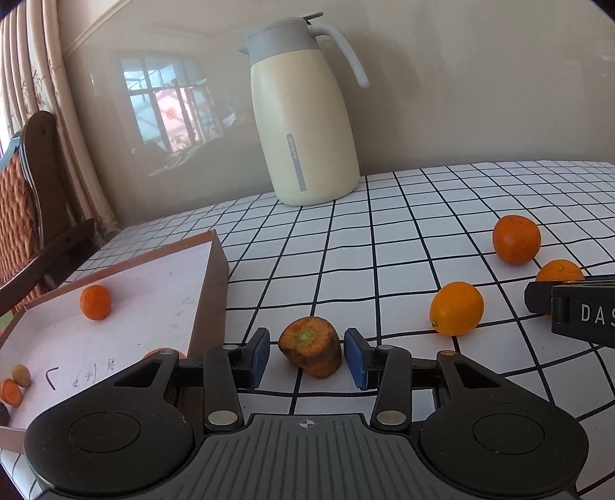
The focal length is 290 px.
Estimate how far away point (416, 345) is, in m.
0.158
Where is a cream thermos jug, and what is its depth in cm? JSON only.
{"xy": [304, 119], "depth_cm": 33.3}
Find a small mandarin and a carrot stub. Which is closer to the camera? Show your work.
Small mandarin: at (95, 302), depth: about 24.7 cm
Carrot stub: at (310, 346), depth: about 14.5 cm
Depths: 14.5 < 24.7
Closer to the camera: carrot stub
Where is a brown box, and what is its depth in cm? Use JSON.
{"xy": [210, 285], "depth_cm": 20.7}
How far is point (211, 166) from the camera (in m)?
0.531
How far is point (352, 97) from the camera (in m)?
0.420
